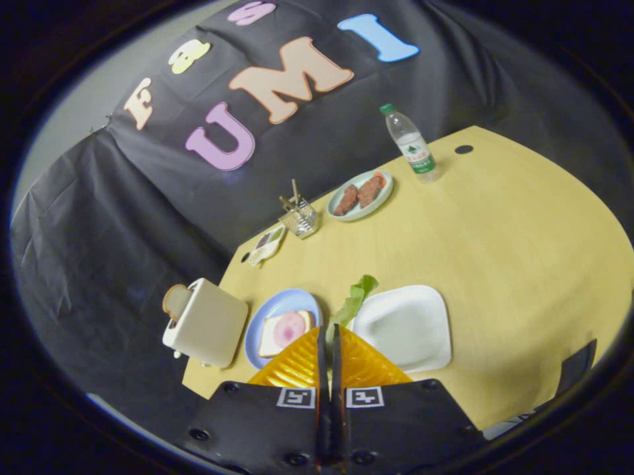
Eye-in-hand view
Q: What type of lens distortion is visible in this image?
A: Fisheye distortion with dark corners
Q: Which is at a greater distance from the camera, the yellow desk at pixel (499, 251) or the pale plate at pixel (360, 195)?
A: pale plate
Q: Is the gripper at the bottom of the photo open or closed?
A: Closed or nearly closed
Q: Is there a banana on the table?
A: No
